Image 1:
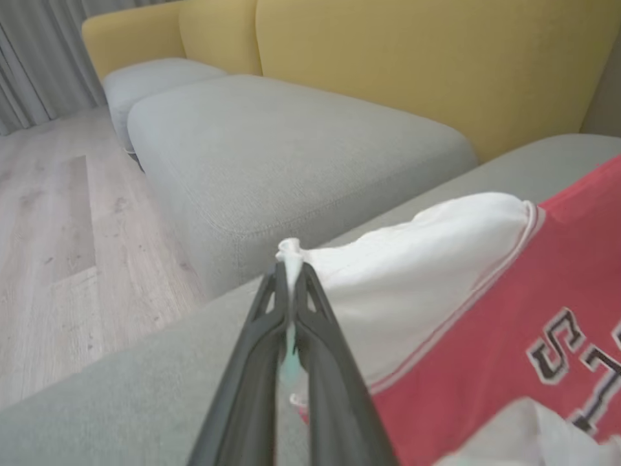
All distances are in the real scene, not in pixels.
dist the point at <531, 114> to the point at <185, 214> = 68.3 centimeters
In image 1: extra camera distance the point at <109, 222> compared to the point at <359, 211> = 61.0 centimeters
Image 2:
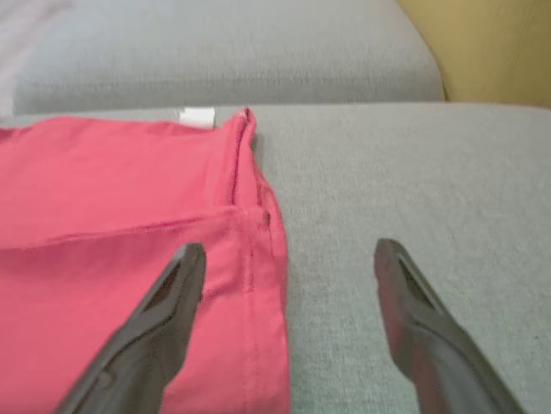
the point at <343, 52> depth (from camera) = 52.0 centimeters
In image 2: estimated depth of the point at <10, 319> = 20.2 centimeters
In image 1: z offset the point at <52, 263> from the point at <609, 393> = 78.0 centimeters
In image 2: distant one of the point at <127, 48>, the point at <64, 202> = the point at <127, 48>
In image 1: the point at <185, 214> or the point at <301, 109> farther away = the point at <301, 109>
